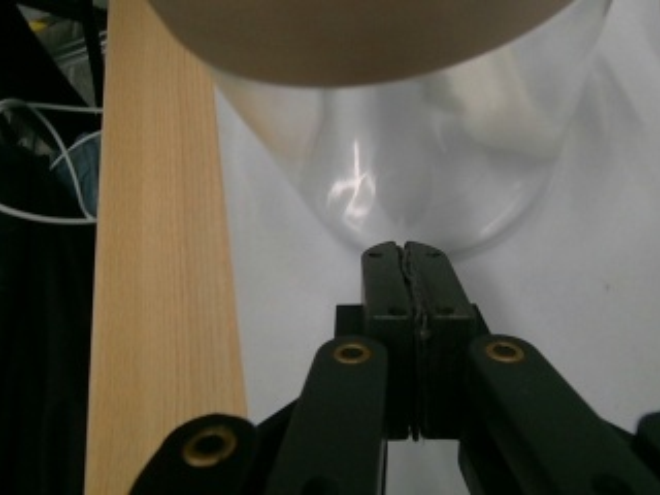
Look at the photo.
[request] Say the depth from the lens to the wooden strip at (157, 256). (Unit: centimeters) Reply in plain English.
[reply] The wooden strip at (157, 256) lies at roughly 17.6 centimeters from the camera.
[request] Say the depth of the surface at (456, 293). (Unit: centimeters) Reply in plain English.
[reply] The surface at (456, 293) lies at roughly 8.1 centimeters from the camera.
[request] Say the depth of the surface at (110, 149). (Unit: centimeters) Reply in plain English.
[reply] The surface at (110, 149) lies at roughly 20.2 centimeters from the camera.
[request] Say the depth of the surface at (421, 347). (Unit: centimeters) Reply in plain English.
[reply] The surface at (421, 347) lies at roughly 7.6 centimeters from the camera.
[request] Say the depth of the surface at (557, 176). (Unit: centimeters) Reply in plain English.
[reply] The surface at (557, 176) lies at roughly 12.5 centimeters from the camera.
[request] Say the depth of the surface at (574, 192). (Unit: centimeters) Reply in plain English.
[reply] The surface at (574, 192) lies at roughly 12.2 centimeters from the camera.
